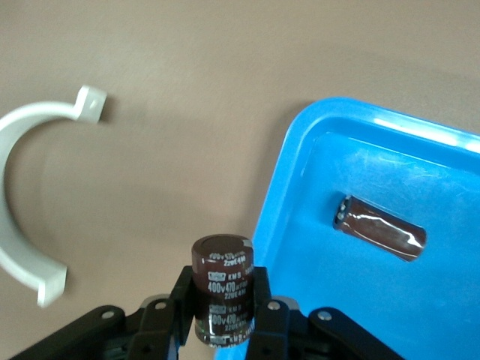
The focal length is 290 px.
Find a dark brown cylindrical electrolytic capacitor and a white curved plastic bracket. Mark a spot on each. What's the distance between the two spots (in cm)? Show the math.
Dark brown cylindrical electrolytic capacitor: at (223, 289), depth ≈ 13.0 cm
White curved plastic bracket: at (6, 238), depth ≈ 27.0 cm
Difference across the image ≈ 21.3 cm
Depth difference = 27.0 − 13.0 = 14.0 cm
Distance = √(difference across the image² + depth difference²) = √(21.3² + 14.0²) = 25.5 cm
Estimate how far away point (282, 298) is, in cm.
13.1
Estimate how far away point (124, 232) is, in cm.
27.0
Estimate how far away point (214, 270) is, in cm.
12.9
